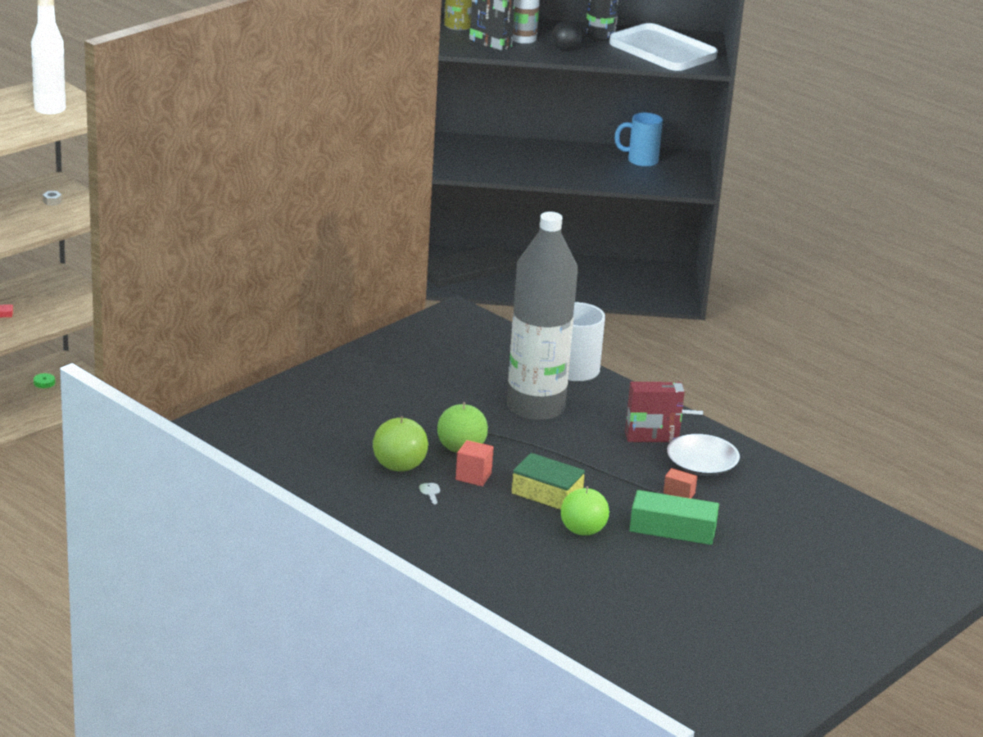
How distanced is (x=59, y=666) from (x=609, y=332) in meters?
1.686

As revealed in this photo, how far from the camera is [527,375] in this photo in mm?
3231

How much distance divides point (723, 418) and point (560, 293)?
1.648 m

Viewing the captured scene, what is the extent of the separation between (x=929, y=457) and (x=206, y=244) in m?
1.995

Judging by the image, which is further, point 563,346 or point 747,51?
point 747,51

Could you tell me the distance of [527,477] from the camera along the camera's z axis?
10.025ft

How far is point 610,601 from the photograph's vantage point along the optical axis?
2.871m

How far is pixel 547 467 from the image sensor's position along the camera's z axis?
10.080 feet

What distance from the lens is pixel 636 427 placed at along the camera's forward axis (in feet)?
10.537

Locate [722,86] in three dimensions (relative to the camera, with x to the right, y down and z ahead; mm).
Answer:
(524, -641, 5018)

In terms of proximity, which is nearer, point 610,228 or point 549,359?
point 549,359

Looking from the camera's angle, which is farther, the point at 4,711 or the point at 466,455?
the point at 4,711

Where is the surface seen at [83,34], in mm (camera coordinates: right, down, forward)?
(-1192, -977, 6459)

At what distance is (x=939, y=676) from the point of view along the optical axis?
399.0 cm

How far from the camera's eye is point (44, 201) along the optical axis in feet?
14.633

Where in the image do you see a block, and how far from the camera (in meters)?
(680, 484), 3.088 meters

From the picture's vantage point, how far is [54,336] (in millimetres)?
4440

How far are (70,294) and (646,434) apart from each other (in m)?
1.770
